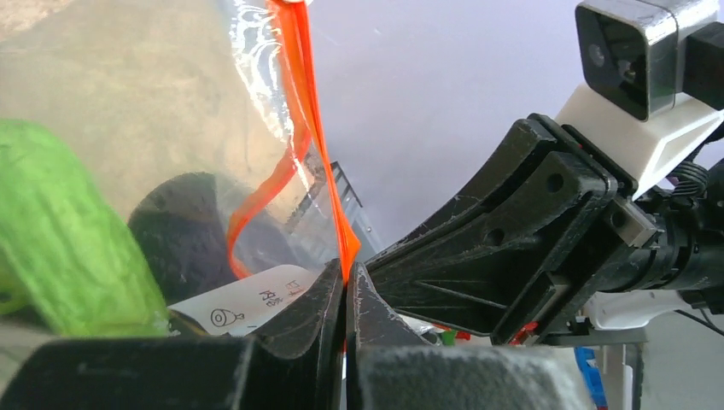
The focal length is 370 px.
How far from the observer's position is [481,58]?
488 mm

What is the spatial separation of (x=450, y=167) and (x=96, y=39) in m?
0.473

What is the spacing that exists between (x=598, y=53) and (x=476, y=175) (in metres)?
0.069

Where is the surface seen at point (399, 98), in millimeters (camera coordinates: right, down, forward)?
(48, -162, 553)

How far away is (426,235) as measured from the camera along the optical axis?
18.0 cm

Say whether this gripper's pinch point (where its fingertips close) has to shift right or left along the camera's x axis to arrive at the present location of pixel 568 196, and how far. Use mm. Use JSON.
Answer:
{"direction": "right", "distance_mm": 84}

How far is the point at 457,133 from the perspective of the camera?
55.9 cm

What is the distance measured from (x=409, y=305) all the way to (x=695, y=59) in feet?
0.487

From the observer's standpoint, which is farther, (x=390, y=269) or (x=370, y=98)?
(x=370, y=98)

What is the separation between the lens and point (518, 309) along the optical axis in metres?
0.177

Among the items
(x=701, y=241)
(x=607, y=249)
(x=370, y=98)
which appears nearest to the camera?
(x=607, y=249)

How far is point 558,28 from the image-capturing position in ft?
1.454

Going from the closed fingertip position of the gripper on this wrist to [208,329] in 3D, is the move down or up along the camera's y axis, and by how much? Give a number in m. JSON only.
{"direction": "down", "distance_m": 0.034}

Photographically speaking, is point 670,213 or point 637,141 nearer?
point 637,141

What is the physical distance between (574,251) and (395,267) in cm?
8.1

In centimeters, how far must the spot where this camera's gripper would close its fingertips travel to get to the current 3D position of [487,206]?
7.2

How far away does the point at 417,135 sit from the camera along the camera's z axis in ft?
1.901

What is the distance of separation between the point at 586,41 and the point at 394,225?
566mm

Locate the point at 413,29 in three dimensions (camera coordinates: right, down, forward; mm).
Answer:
(63, -237, 490)

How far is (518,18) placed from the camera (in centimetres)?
44.9

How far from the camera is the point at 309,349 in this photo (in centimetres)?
6.4

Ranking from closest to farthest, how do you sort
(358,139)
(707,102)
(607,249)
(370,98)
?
(707,102), (607,249), (370,98), (358,139)

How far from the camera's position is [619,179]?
146 millimetres

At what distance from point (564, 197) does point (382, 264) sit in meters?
0.087

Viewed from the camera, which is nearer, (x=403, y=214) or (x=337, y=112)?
(x=337, y=112)

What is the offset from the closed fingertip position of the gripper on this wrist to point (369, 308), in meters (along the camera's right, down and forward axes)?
(0.008, 0.001, -0.056)

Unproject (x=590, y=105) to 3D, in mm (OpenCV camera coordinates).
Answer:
(98, -44, 160)
